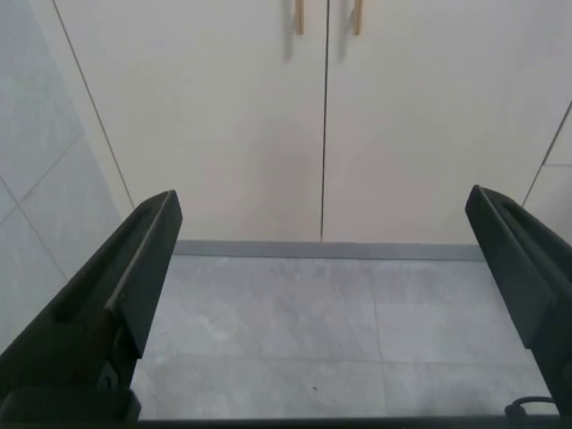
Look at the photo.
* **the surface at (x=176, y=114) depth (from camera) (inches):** 27
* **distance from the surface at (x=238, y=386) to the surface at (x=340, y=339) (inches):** 9
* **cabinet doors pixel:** (x=329, y=107)
